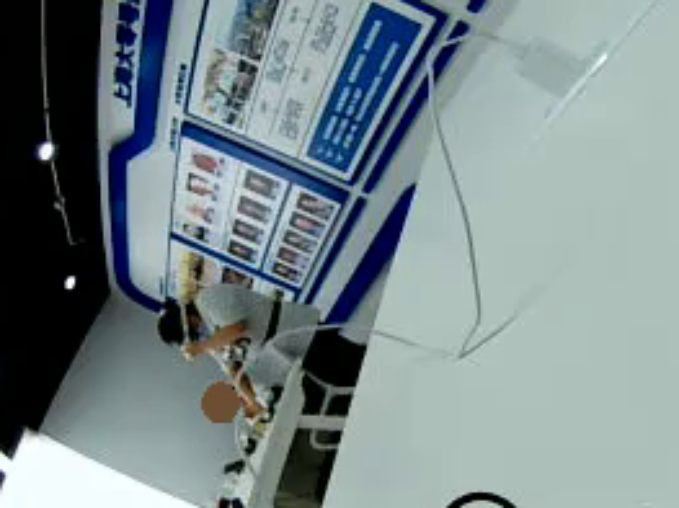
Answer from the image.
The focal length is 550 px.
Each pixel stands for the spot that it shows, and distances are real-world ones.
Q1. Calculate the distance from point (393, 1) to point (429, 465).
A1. About 83 in.

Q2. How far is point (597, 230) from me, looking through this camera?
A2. About 12 in.

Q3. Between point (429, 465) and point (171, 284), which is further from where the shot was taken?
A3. Point (171, 284).

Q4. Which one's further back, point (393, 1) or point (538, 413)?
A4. Point (393, 1).

